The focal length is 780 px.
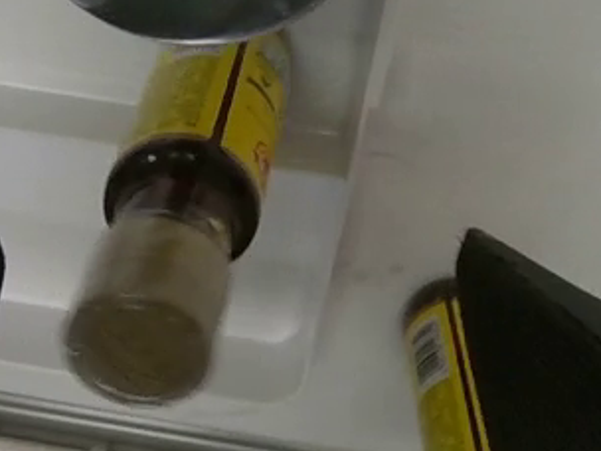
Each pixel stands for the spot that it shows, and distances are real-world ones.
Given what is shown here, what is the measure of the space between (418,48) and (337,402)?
169mm

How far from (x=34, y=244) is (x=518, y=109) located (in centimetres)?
19.7

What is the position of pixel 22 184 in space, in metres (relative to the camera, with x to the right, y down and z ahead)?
(-0.109, -0.016, 0.299)

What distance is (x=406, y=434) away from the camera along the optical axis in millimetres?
367

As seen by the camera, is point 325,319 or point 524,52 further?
point 325,319

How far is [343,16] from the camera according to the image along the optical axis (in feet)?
0.850

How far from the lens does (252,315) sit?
33.0 centimetres

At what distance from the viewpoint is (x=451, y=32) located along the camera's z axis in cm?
26.5

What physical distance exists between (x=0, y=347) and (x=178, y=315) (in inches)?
8.98

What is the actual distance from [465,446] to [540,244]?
0.094 meters

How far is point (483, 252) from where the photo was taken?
0.134 metres

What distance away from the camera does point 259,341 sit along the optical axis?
1.104 feet

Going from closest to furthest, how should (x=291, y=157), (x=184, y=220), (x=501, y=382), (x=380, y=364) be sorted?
(x=501, y=382) → (x=184, y=220) → (x=291, y=157) → (x=380, y=364)

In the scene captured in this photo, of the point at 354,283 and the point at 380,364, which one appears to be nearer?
the point at 354,283

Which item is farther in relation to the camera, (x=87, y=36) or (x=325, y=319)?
(x=325, y=319)

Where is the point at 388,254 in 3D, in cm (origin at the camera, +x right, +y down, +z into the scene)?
(3.5, 1.1, 31.4)

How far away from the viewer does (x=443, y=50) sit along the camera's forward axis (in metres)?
0.269

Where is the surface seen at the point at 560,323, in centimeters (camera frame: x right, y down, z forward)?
(3.3, 1.2, 10.1)

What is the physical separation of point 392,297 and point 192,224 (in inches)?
7.24

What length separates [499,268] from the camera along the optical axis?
0.126 metres

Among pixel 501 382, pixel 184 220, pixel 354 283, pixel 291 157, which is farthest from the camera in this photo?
pixel 354 283

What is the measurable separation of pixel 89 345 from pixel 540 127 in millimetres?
199

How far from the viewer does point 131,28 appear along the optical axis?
0.363 feet
